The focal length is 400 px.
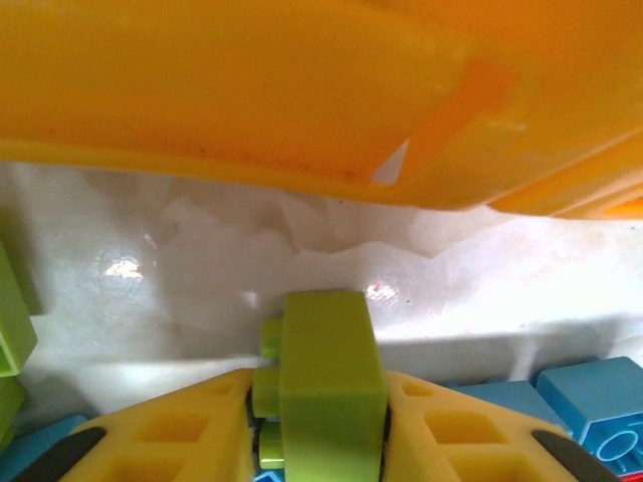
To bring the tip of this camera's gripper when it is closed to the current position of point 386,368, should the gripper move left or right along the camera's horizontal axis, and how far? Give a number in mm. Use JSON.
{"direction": "right", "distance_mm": 20}

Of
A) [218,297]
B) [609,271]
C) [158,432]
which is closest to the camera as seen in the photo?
[158,432]

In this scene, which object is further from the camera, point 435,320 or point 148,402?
point 435,320

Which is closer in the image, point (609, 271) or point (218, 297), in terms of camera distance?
point (218, 297)

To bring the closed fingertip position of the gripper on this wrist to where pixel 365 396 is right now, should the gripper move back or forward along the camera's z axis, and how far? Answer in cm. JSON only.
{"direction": "back", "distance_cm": 2.3}

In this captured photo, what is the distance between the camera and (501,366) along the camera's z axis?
0.124 meters

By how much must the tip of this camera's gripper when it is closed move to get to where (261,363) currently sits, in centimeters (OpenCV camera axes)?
(-1.5, -0.3, 1.1)

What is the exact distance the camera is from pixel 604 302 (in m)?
0.121

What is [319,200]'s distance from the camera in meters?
0.087

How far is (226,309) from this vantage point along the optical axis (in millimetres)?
95

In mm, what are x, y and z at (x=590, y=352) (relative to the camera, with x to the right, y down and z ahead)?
(92, 36, 130)

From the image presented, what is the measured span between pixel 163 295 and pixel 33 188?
0.109 feet

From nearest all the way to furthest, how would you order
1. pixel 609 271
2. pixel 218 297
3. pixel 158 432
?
pixel 158 432 → pixel 218 297 → pixel 609 271

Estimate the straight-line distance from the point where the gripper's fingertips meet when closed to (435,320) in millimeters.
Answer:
39

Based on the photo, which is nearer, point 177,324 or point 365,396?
point 365,396

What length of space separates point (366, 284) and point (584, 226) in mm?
62

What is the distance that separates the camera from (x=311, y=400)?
0.234ft

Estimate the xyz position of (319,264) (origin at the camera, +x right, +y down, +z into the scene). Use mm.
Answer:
(1, 5, 94)

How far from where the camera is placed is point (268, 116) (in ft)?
0.137

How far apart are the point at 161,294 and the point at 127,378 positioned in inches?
1.04

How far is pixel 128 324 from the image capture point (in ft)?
0.300

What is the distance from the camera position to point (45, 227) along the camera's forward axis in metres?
0.078

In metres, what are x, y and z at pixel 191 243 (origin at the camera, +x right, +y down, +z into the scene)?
(-0.027, 0.000, 0.085)

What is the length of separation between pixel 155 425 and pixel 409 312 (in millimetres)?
67

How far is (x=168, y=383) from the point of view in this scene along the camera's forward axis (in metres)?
0.101
